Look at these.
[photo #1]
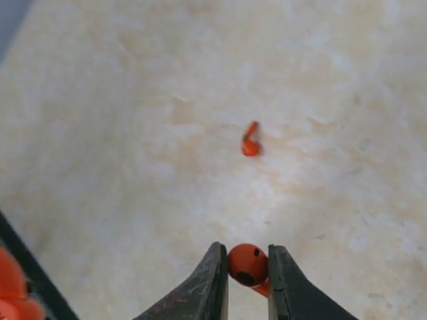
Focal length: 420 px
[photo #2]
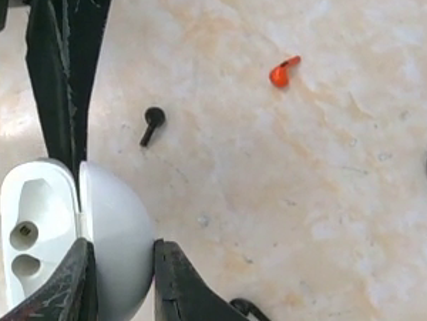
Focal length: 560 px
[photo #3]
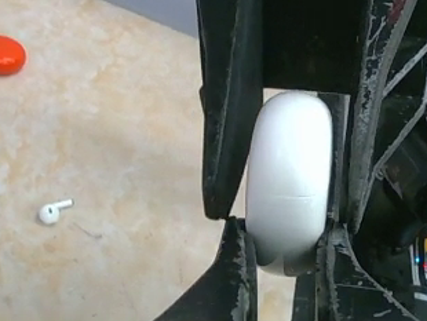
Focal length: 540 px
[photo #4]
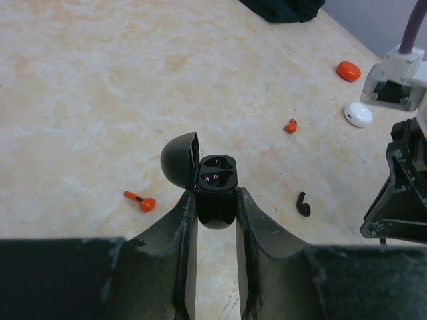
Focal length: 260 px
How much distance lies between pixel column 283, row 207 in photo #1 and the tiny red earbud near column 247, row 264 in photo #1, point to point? 22.0 cm.
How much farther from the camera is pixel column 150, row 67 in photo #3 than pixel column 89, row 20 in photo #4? 26.1 cm.
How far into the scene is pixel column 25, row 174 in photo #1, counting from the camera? 55.5 cm.
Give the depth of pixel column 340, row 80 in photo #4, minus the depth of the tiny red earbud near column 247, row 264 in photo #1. 38.8 cm.
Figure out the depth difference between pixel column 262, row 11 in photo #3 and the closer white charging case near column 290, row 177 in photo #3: 6.1 cm.
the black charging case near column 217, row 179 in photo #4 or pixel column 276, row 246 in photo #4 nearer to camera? Pixel column 276, row 246 in photo #4.
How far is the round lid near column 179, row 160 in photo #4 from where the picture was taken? 12.3 cm.
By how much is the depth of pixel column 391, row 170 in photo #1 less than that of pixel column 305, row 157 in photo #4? 5.9 cm.
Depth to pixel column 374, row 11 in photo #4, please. 68.6 cm.
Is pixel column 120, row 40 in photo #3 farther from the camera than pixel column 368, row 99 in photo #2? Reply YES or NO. YES.
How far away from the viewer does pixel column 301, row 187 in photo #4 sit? 33.4 cm.
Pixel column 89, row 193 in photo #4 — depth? 25.0 cm.
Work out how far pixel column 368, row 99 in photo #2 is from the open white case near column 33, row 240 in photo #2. 35.7 cm.
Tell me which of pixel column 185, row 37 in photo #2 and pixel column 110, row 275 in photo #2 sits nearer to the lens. Pixel column 110, row 275 in photo #2.
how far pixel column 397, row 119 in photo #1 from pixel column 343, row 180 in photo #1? 6.2 cm.
